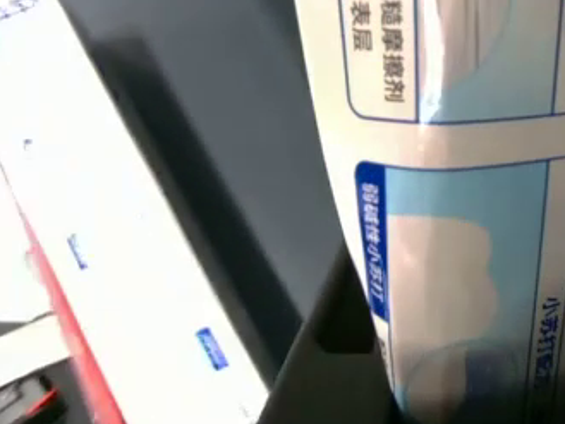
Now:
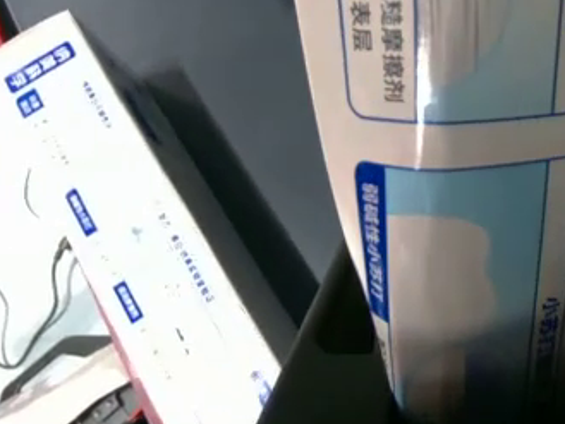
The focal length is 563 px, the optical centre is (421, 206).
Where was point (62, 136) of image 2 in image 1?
[20, 85]
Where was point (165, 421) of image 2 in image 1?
[108, 376]
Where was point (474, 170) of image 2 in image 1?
moved
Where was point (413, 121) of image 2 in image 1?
moved
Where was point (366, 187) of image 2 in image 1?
on the gripper
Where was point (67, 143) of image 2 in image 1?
[25, 92]
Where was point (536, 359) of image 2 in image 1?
on the gripper
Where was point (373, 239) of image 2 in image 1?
on the gripper
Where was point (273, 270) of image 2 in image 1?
[223, 243]
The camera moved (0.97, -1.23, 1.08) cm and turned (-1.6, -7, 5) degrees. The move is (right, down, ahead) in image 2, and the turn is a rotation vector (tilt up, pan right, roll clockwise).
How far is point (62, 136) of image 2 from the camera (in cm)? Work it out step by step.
Same point in image 1: (20, 85)
Lens distortion: small
Corrected for the turn = (20, 85) rotated by (1.6, 7, -5) degrees = (105, 108)
Disparity in x = 105 - 62 = 43 px
Pixels from centre = 105 - 421 = -316 px
Depth = (focal length * move right - pixels from centre * move ahead) / disparity = (563 * 0.97 - (-316) * 1.08) / 43 = (546.11 - (-341.28)) / 43 = 887.39 / 43 = 20.6 cm
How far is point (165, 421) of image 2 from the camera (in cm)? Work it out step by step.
Same point in image 1: (108, 376)
Lens distortion: small
Corrected for the turn = (108, 376) rotated by (1.6, 7, -5) degrees = (209, 372)
Disparity in y = 372 - 421 = -49 px
Pixels from centre = 372 - 206 = 166 px
Depth = (focal length * move down - pixels from centre * move ahead) / disparity = (563 * (-1.23) - 166 * 1.08) / (-49) = (-692.49 - 179.28) / (-49) = -871.77 / (-49) = 17.8 cm
